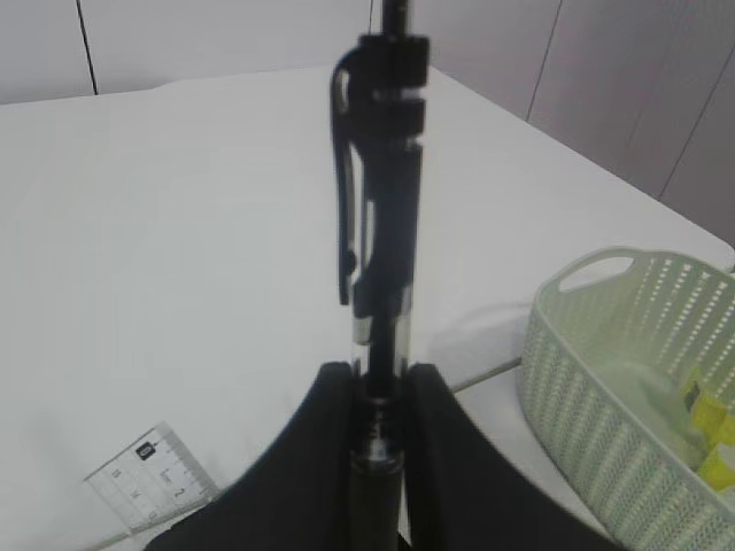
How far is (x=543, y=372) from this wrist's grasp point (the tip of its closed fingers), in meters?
0.23

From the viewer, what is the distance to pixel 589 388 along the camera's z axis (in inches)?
11.38

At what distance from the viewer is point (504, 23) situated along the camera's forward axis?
0.96m

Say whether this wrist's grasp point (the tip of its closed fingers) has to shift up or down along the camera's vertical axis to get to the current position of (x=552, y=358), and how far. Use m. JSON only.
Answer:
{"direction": "down", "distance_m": 0.025}

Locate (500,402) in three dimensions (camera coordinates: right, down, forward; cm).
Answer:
(8.9, 9.9, 38.4)

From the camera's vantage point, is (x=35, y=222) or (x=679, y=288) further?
(x=35, y=222)

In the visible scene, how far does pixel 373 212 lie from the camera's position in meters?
0.10

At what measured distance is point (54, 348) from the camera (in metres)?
0.38

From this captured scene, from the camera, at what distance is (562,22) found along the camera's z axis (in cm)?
101.8

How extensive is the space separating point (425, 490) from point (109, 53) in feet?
2.49

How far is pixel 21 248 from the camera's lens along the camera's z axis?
0.46 metres

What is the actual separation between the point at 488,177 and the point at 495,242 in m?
0.13

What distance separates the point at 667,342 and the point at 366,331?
1.216ft

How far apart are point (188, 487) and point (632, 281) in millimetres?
315

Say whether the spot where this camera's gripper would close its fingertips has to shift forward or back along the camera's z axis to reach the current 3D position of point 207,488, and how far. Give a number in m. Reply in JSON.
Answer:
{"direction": "forward", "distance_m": 0.078}

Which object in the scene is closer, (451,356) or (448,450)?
(448,450)

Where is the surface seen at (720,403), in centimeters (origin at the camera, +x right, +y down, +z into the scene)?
(21.9, 9.2, 35.5)

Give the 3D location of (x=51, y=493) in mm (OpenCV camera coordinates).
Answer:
(-170, 127, 306)

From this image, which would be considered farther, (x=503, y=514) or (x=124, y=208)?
(x=124, y=208)

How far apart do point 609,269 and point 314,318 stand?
0.28m

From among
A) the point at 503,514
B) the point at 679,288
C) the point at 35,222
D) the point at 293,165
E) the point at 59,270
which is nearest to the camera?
the point at 503,514

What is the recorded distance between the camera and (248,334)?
41.1 cm

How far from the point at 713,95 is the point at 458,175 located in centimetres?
112.5

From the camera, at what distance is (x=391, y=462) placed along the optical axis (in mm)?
111

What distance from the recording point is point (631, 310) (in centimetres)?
40.2

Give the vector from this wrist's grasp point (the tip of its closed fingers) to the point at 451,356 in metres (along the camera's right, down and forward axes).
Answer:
(0.059, 0.041, 0.293)

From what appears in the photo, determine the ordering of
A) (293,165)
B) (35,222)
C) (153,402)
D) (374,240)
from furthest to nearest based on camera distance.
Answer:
(293,165)
(35,222)
(153,402)
(374,240)
